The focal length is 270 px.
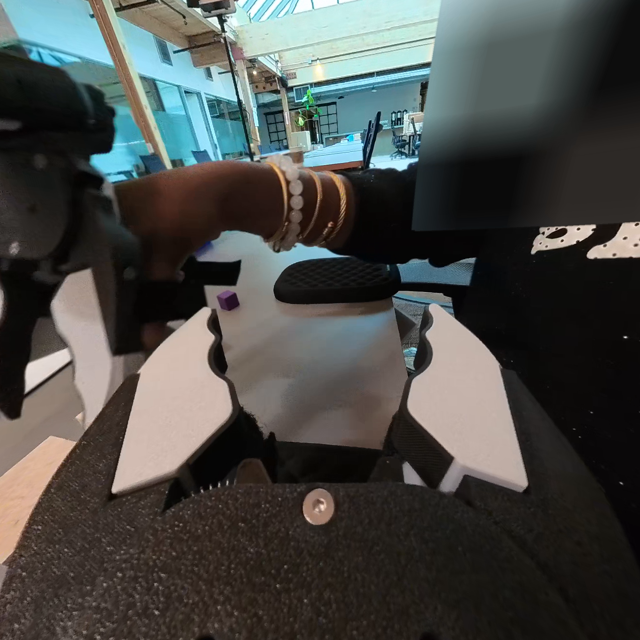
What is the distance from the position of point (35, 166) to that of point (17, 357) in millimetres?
109

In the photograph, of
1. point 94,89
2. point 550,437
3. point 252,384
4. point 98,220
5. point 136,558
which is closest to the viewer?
point 136,558

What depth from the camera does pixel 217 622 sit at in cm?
3.8

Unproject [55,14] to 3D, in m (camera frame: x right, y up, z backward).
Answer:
(-3.742, 4.323, -3.803)

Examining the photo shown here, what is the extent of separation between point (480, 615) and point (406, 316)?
0.30 meters

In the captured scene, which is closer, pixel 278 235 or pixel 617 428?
pixel 617 428

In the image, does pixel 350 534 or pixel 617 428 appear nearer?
pixel 350 534

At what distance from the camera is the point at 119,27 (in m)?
3.30

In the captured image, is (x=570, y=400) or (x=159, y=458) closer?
(x=159, y=458)

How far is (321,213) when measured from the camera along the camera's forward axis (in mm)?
219

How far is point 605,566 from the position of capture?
1.78 inches

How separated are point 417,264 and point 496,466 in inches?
18.88

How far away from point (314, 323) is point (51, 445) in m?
0.24

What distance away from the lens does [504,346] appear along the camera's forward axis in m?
0.23

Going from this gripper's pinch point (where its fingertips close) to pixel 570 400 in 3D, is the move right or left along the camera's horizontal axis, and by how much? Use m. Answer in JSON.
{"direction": "right", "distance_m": 0.159}

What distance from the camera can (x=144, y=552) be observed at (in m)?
0.04

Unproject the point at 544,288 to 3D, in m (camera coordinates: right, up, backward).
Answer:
(0.163, 0.023, -0.196)

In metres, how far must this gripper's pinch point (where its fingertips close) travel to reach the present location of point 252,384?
0.14

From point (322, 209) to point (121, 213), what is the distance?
0.445 ft

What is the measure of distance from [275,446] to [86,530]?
137mm

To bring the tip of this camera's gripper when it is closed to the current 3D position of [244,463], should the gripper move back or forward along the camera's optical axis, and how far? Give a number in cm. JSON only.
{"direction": "back", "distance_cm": 8.4}

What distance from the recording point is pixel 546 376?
0.19 metres

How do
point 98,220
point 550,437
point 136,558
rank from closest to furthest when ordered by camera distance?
point 136,558
point 550,437
point 98,220

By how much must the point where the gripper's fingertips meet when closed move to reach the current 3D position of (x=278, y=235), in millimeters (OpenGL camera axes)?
(-33, 59, -70)

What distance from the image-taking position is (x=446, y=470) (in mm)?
62

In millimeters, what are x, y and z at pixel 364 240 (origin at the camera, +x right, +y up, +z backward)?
(44, 77, -262)

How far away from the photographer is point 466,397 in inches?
2.97
